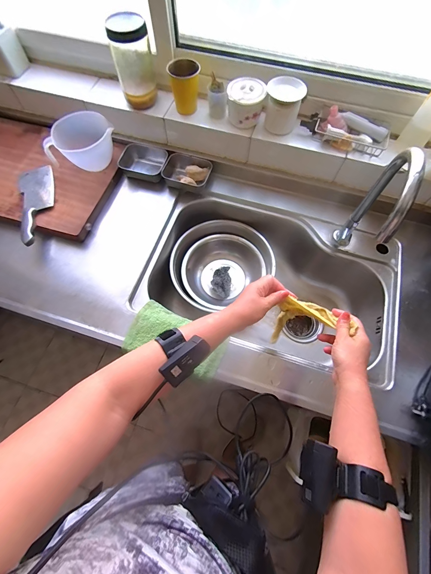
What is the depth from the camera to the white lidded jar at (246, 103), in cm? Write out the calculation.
Opposite edges: (246, 77), (246, 129)
True size across the view ≈ 13.6 cm
Size in the image = 129 - 77 = 52 px
Focal length ≈ 270 px
Distance = focal length * true size / size in the image = 270 * 13.6 / 52 = 70.6 cm
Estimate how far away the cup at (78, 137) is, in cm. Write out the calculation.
Opposite edges: (42, 144), (113, 144)
True size across the view ≈ 19.9 cm
Size in the image = 113 - 42 = 71 px
Distance = focal length * true size / size in the image = 270 * 19.9 / 71 = 75.7 cm
